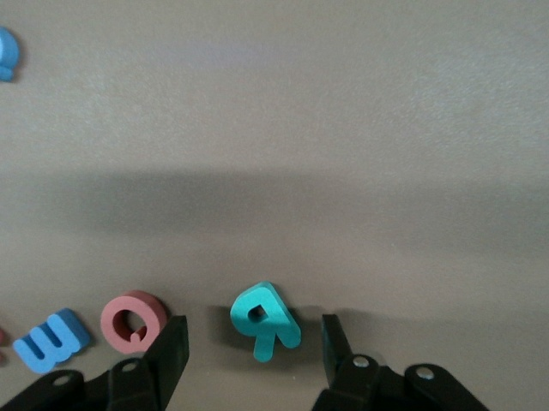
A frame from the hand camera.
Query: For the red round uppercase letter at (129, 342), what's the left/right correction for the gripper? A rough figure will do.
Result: Best guess: 6 cm left.
